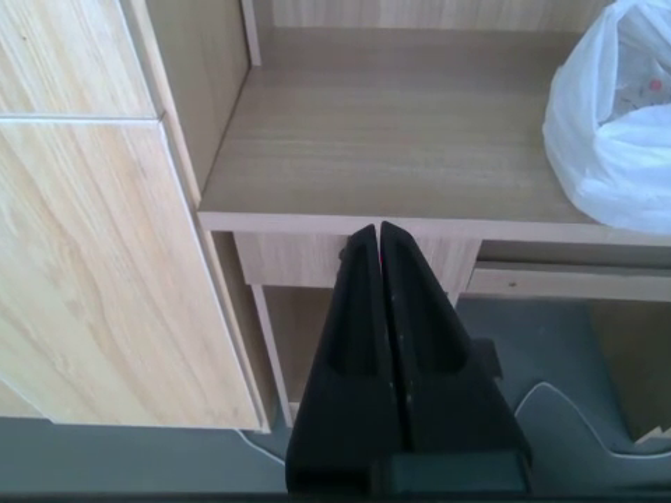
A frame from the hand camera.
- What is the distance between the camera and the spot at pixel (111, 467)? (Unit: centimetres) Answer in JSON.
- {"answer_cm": 89.5}
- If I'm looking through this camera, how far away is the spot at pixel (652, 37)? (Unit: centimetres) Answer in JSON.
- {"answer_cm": 60.9}
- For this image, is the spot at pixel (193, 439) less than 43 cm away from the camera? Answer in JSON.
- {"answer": false}
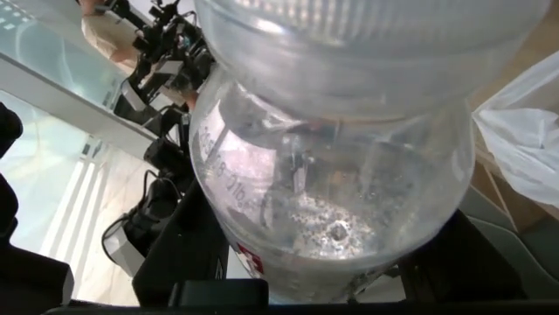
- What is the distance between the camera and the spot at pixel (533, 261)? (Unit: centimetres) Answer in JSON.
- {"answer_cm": 91.9}
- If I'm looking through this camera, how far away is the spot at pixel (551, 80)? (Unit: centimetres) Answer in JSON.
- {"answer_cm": 39.0}
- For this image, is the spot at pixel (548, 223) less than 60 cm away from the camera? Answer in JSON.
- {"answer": false}
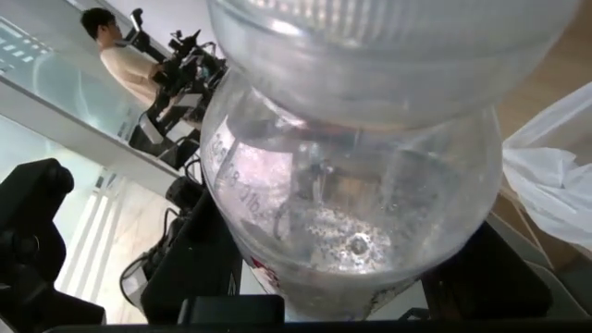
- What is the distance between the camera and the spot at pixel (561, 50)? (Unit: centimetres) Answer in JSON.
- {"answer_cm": 60.2}
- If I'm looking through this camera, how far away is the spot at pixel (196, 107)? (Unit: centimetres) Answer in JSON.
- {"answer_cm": 154.3}
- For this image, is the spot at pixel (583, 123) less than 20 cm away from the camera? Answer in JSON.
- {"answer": false}
